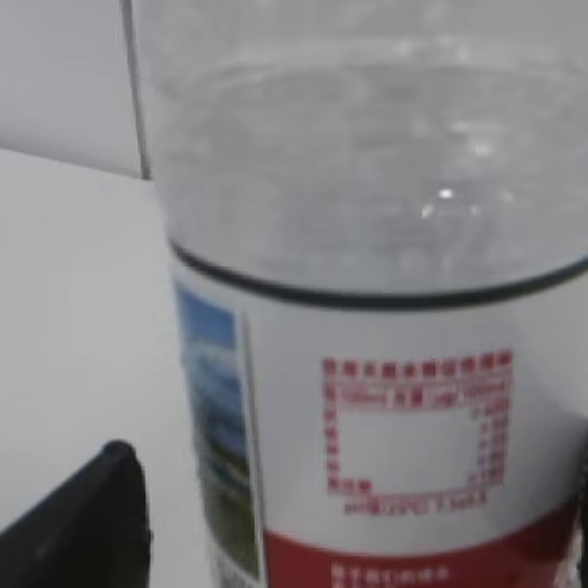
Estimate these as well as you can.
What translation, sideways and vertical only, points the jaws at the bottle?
0.1 cm to the left and 3.0 cm up
